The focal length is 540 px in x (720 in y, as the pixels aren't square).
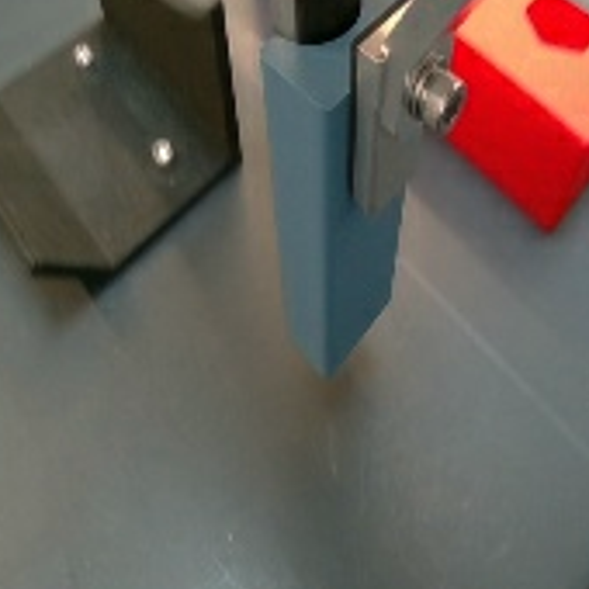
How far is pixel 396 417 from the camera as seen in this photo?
0.224 m

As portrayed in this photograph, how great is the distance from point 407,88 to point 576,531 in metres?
0.155

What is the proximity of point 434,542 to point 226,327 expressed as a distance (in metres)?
0.109

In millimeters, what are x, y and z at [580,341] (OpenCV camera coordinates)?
(127, 16, 234)

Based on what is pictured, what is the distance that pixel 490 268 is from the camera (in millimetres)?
250

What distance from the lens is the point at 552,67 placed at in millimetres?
230

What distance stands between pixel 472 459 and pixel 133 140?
0.654 feet

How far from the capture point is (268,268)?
0.833 feet

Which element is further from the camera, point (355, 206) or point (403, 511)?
point (403, 511)

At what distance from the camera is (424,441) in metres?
0.219

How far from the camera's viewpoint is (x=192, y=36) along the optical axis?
0.781 ft

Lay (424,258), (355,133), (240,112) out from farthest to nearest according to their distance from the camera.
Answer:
(240,112) → (424,258) → (355,133)

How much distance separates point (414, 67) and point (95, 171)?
19.8 centimetres

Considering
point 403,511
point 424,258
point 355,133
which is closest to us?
point 355,133

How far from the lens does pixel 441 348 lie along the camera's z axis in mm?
235

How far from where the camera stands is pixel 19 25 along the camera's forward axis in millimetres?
328

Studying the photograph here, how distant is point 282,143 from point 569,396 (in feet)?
0.505

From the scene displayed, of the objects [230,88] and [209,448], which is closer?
[209,448]

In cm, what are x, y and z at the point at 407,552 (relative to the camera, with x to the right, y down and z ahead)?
(4.2, 7.2, 20.3)

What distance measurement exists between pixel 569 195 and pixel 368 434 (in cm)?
12.6

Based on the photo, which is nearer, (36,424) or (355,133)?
(355,133)

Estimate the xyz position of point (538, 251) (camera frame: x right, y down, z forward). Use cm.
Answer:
(11.7, -1.6, 25.3)

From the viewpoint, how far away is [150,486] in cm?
21.7
